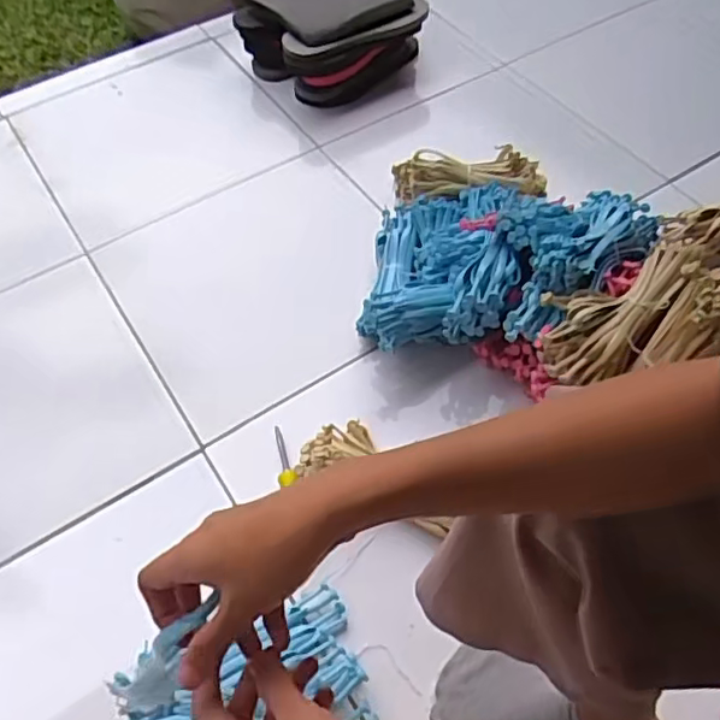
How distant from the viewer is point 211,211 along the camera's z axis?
3.490 ft

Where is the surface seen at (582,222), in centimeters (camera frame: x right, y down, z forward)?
(26.2, -16.3, 81.6)

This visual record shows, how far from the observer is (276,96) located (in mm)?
1220

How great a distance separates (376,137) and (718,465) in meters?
0.96

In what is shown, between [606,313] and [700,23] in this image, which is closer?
[606,313]

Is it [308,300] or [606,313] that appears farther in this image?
[308,300]

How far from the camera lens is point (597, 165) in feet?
5.01

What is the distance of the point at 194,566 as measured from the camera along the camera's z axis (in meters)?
0.35

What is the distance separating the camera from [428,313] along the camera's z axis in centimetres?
81.2

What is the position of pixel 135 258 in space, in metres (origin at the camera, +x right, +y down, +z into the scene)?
(-0.331, -0.151, 1.074)

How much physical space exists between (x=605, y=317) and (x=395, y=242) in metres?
0.33

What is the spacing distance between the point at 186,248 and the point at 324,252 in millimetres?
207

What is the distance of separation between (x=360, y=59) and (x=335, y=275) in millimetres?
352

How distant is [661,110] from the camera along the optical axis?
4.944 feet

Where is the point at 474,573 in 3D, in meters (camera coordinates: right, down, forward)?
(0.086, 0.159, 0.525)

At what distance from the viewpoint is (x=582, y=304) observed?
27.93 inches

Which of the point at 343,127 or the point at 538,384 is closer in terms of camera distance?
the point at 538,384

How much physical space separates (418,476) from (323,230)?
2.629 ft

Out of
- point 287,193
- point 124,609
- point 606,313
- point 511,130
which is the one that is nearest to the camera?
point 606,313

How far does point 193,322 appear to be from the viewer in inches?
45.12

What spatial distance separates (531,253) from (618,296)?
0.12 meters

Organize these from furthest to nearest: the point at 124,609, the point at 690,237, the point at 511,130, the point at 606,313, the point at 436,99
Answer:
the point at 511,130 > the point at 436,99 > the point at 690,237 > the point at 124,609 > the point at 606,313

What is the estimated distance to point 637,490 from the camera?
0.34 metres
